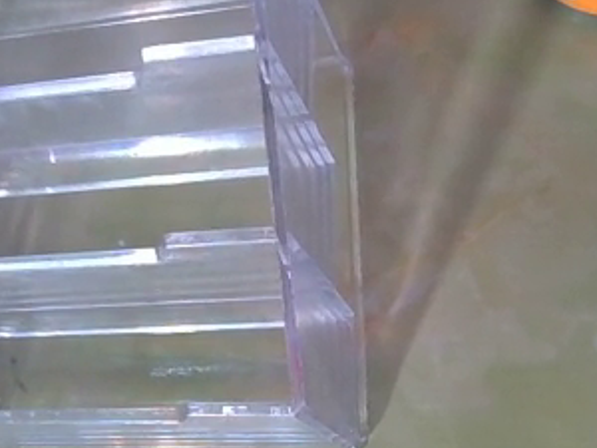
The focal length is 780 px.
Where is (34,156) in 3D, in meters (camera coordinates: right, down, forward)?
(-0.062, -0.016, 0.191)

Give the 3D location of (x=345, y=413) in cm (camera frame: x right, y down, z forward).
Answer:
(1.1, 4.3, 17.2)

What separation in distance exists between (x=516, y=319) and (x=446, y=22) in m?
0.072

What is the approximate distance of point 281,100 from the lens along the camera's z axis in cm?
14.0

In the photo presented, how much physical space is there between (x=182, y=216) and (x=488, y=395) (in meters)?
0.088

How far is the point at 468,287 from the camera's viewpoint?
179 mm

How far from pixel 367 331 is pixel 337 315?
0.050 feet

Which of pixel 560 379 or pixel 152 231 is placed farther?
pixel 152 231

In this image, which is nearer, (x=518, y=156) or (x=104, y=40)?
(x=518, y=156)

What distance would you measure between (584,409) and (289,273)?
0.264ft

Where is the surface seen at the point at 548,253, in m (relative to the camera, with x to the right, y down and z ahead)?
(0.058, 0.007, 0.175)

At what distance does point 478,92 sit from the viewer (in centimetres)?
18.2

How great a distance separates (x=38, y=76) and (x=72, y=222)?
4.0 centimetres

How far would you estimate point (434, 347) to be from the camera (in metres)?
0.180

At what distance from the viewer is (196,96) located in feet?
0.513

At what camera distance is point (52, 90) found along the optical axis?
15.3 centimetres

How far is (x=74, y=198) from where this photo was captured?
0.692 feet

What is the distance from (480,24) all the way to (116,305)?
11.1 centimetres

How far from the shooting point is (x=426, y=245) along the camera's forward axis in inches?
7.20

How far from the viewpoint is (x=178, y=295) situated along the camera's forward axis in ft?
0.611
